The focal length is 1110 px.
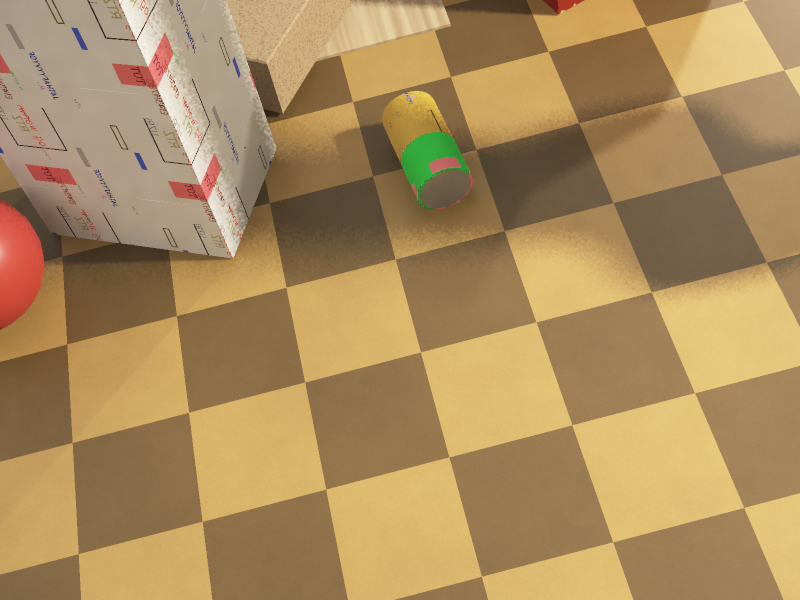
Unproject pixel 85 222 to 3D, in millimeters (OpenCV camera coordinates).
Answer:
(-141, -35, 500)

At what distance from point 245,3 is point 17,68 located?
147mm

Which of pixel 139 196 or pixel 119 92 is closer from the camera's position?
pixel 119 92

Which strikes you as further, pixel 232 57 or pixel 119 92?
pixel 232 57

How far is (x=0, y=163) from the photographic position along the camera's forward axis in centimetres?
54.8

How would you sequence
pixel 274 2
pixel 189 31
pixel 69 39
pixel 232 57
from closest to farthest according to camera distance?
1. pixel 69 39
2. pixel 189 31
3. pixel 232 57
4. pixel 274 2

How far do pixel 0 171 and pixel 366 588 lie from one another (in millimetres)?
285

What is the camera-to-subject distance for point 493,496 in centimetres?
41.7

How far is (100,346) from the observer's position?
47.9cm

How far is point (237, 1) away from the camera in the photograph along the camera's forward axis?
0.535 m

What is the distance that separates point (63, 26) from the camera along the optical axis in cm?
39.0

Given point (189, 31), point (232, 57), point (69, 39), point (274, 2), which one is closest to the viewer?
point (69, 39)

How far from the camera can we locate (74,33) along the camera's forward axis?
0.392 m

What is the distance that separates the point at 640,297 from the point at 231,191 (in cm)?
18.0

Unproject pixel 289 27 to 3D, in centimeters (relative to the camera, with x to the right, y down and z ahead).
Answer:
(-5.2, -12.7, 52.1)

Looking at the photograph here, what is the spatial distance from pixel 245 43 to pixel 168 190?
97 millimetres

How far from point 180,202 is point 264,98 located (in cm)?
9.1

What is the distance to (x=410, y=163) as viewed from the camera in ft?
1.592

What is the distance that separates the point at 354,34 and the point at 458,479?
0.819ft

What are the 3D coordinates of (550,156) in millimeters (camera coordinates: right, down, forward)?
(68, -65, 504)

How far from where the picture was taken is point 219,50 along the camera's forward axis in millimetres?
452

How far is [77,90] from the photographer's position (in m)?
0.419

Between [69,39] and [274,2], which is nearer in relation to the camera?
[69,39]
